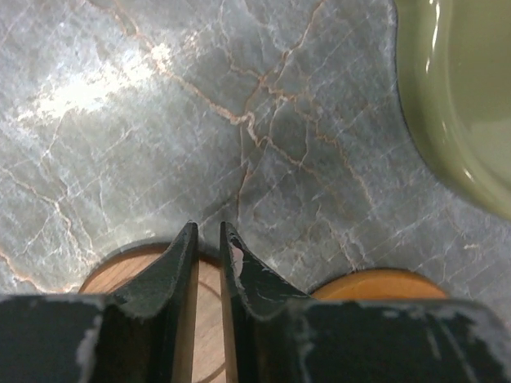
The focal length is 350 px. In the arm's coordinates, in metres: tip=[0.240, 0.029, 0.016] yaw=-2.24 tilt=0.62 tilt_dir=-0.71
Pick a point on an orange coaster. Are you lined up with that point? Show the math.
Orange coaster: at (378, 284)
Going straight down, the gripper lands at: (207, 224)
Offset right in the image ≈ 0.077 m
Offset up in the image ≈ -0.028 m
Image right, in the arm's axes = (cos(yaw), sin(yaw)) = (cos(-2.24), sin(-2.24)) = (-0.620, -0.784)
Image up, in the arm's axes = (-sin(yaw), cos(yaw)) = (0.784, -0.620)
Move = offset right × image right + offset up × image up = 0.077 × (-0.620, -0.784) + (-0.028) × (0.784, -0.620) = (-0.070, -0.043) m
Goal = tip + move = (0.240, 0.029) + (-0.070, -0.043) = (0.170, -0.014) m
Length of the move = √((-0.070)² + (-0.043)²) = 0.082 m
Lined up (within 0.02 m)? 0.082 ≥ 0.02, so no
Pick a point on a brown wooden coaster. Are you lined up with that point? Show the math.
Brown wooden coaster: at (121, 268)
Going straight down, the gripper lands at: (207, 224)
Offset right in the image ≈ -0.039 m
Offset up in the image ≈ -0.020 m
Image right, in the arm's axes = (cos(yaw), sin(yaw)) = (cos(-2.24), sin(-2.24)) = (-0.620, -0.784)
Image up, in the arm's axes = (-sin(yaw), cos(yaw)) = (0.784, -0.620)
Move = offset right × image right + offset up × image up = -0.039 × (-0.620, -0.784) + (-0.020) × (0.784, -0.620) = (0.009, 0.043) m
Goal = tip + move = (0.240, 0.029) + (0.009, 0.043) = (0.249, 0.072) m
Length of the move = √(0.009² + 0.043²) = 0.044 m
Lined up (within 0.02 m)? 0.044 ≥ 0.02, so no
